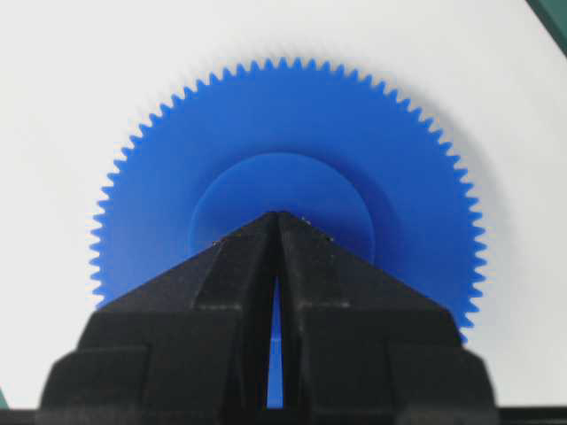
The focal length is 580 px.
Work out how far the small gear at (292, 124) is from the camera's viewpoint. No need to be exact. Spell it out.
seventeen centimetres
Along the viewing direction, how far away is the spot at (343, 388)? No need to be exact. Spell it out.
six centimetres
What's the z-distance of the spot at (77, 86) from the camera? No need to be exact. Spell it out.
twenty centimetres
